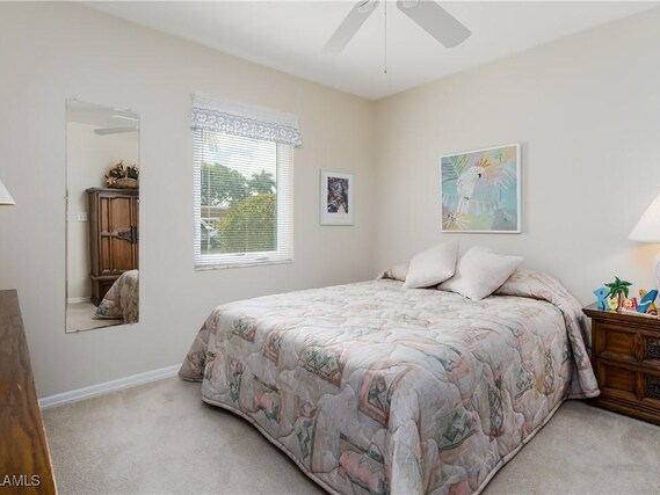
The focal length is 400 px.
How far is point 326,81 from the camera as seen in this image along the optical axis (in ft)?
12.8

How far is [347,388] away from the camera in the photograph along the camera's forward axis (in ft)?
5.28

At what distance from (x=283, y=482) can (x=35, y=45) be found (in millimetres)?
2881

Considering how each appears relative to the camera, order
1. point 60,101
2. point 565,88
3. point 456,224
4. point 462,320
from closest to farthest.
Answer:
1. point 462,320
2. point 60,101
3. point 565,88
4. point 456,224

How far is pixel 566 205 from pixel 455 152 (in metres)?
1.08

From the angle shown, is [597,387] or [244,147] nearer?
[597,387]

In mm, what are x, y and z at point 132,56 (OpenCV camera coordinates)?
(-1401, -1360, 2831)

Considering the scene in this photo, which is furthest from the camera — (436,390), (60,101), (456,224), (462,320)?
(456,224)

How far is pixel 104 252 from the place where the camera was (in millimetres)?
2734

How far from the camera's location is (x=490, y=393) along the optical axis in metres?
1.75

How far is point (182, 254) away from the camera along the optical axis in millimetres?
3121

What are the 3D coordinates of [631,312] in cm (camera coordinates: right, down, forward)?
(182, 39, 238)

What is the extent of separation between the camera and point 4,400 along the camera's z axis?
0.73 meters

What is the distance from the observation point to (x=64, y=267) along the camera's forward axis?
8.49 ft

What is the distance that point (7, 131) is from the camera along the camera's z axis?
2.37 metres

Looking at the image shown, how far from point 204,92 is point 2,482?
10.4ft

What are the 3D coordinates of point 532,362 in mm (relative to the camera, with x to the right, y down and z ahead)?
(1086, 614, 2118)

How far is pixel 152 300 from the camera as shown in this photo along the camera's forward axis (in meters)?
2.99

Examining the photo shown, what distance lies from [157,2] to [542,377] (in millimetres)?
3283

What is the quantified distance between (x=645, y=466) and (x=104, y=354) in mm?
3217

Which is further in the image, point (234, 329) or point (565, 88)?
point (565, 88)

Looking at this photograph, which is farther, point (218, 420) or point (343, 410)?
point (218, 420)

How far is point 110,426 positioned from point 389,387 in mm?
1765
